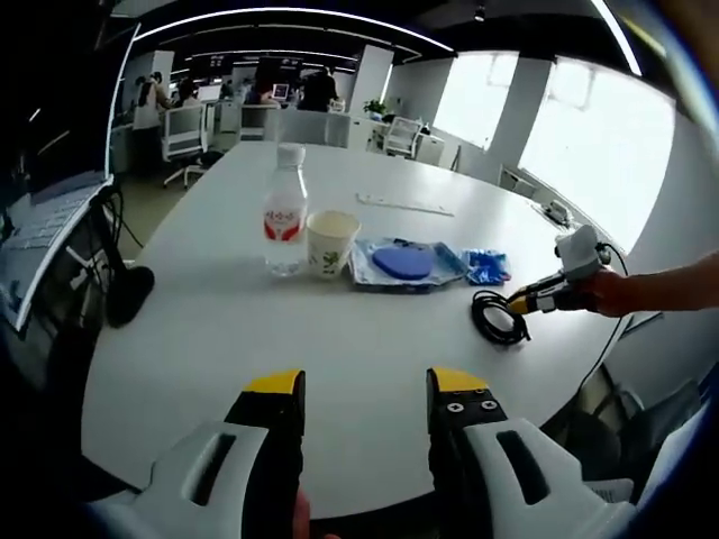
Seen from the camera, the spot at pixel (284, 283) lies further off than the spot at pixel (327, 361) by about 2.7 inches.
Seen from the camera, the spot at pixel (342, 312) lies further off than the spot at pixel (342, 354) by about 1.8 inches.
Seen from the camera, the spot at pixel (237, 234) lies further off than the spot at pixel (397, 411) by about 6.0 inches.
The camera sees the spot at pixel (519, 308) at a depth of 12.7 inches.
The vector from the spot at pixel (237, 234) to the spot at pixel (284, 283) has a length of 5.8 inches.
